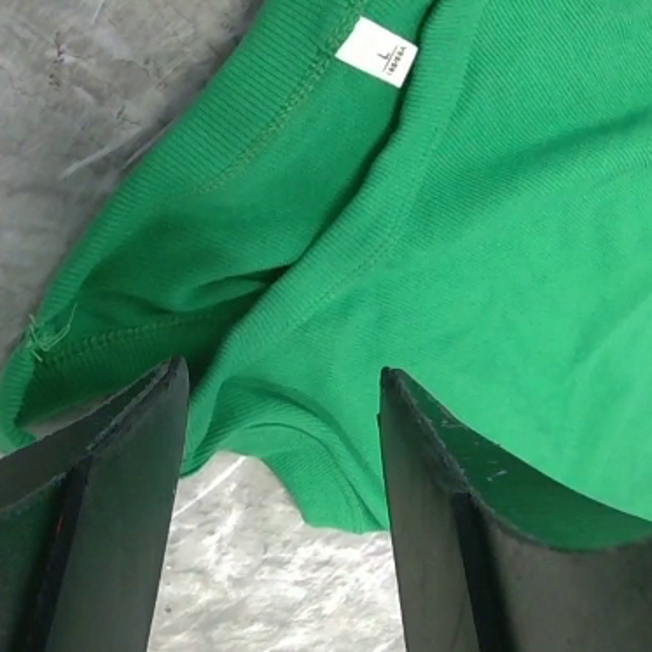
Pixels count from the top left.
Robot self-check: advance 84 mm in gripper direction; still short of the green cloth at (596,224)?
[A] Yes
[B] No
A
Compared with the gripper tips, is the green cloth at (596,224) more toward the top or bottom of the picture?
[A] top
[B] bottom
A
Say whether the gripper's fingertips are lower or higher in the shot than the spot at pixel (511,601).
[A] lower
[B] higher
B
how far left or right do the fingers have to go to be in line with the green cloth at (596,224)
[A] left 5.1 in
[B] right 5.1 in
B
